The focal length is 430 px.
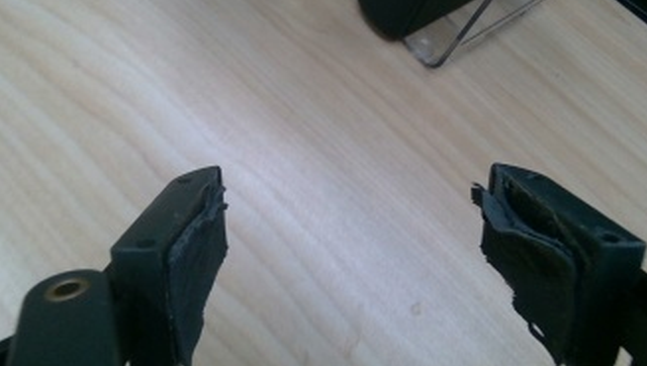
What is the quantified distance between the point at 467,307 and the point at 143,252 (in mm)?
166

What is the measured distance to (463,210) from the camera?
0.218 metres

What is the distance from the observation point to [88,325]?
2.24 inches

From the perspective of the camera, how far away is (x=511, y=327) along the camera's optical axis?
198 mm

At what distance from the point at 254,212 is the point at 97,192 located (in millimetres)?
64

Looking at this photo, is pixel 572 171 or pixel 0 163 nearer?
pixel 0 163

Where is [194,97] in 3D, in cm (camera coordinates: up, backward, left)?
(4.1, -20.4, 6.2)

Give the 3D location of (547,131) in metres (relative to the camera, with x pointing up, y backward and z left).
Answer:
(0.031, -0.260, -0.135)

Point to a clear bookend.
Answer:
(495, 8)

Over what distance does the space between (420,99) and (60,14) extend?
191 millimetres

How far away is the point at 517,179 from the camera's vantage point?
89 mm

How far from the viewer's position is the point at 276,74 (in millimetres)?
223

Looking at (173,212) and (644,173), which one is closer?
(173,212)

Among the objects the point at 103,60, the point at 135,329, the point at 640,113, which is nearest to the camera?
the point at 135,329

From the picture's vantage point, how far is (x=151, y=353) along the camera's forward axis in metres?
0.070

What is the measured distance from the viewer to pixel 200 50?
0.712 ft

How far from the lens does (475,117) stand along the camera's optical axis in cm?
24.8

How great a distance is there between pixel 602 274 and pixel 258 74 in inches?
7.30
